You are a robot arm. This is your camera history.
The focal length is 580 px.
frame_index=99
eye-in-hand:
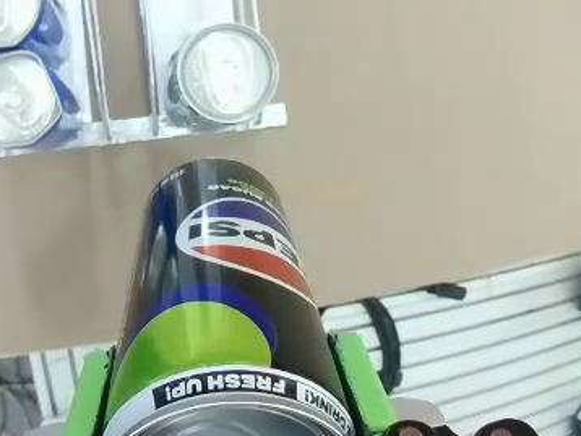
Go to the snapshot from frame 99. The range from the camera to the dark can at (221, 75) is 30 cm.
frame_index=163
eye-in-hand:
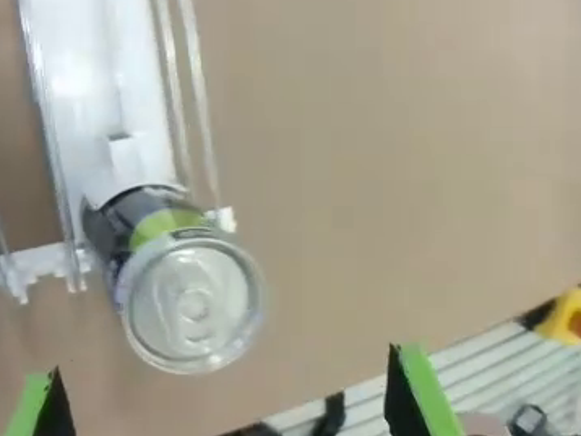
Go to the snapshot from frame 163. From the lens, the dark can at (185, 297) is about 21 cm away.
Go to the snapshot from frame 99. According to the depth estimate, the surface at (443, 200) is 50 cm from the camera.
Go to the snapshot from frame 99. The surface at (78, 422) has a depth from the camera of 11 cm.
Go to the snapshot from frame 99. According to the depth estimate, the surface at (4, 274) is 42 cm from the camera.
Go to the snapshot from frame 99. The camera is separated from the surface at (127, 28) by 42 cm.
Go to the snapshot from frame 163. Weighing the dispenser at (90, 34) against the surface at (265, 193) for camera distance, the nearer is the dispenser at (90, 34).
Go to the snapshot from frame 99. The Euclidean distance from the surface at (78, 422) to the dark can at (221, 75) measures 22 cm.
